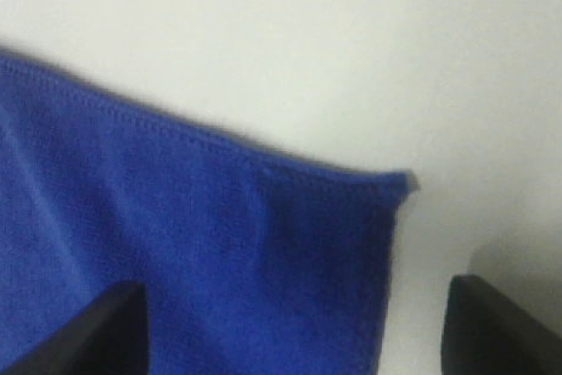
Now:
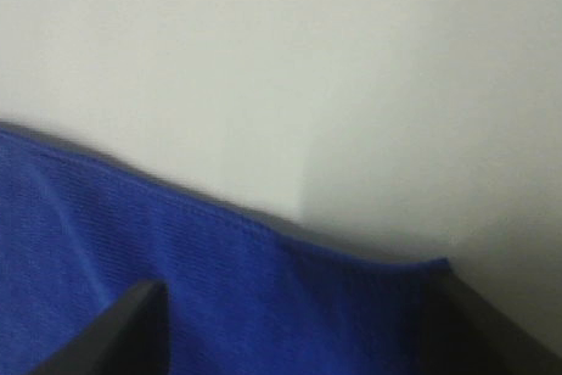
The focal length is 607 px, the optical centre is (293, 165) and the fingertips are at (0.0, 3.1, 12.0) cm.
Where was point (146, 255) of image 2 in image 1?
[95, 167]
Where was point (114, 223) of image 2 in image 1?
[61, 136]
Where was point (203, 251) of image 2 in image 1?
[156, 164]
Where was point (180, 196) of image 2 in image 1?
[133, 110]
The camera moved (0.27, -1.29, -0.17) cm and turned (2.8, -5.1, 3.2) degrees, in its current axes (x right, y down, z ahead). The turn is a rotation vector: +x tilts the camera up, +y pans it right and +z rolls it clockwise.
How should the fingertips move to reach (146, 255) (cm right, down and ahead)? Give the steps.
Match in image 1: (95, 167)
Lens distortion: small
Corrected for the turn = (95, 167) rotated by (-2.8, 5.1, -3.2) degrees = (154, 206)
Parallax in y = 206 - 255 = -49 px
Pixels from centre = 206 - 165 = 41 px
Depth = (focal length × move down - pixels from centre × move ahead) / parallax = (607 × (-1.29) - 41 × (-0.17)) / (-49) = (-783.03 - (-6.97)) / (-49) = -776.06 / (-49) = 15.8 cm
Right of the camera = (x - centre x) × depth / focal length = (146 - 293) × 15.8 / 607 = -3.8 cm
Down from the camera = (y - centre y) × depth / focal length = (255 - 165) × 15.8 / 607 = 2.3 cm
Offset = (right, down, depth) - fingertips = (-3.8, 2.3, 15.8) - (0.0, 3.1, 12.0) = (-3.8, -0.8, 3.8) cm
Would closing now pinch that exact spot? no
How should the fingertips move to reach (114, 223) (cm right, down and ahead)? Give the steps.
Match in image 1: (61, 136)
Lens distortion: small
Corrected for the turn = (61, 136) rotated by (-2.8, 5.1, -3.2) degrees = (121, 177)
Parallax in y = 177 - 223 = -46 px
Pixels from centre = 177 - 165 = 12 px
Depth = (focal length × move down - pixels from centre × move ahead) / parallax = (607 × (-1.29) - 12 × (-0.17)) / (-46) = (-783.03 - (-2.04)) / (-46) = -780.99 / (-46) = 17.0 cm
Right of the camera = (x - centre x) × depth / focal length = (114 - 293) × 17.0 / 607 = -5.0 cm
Down from the camera = (y - centre y) × depth / focal length = (223 - 165) × 17.0 / 607 = 1.6 cm
Offset = (right, down, depth) - fingertips = (-5.0, 1.6, 17.0) - (0.0, 3.1, 12.0) = (-5.0, -1.5, 5.0) cm
Would closing now pinch that exact spot? no
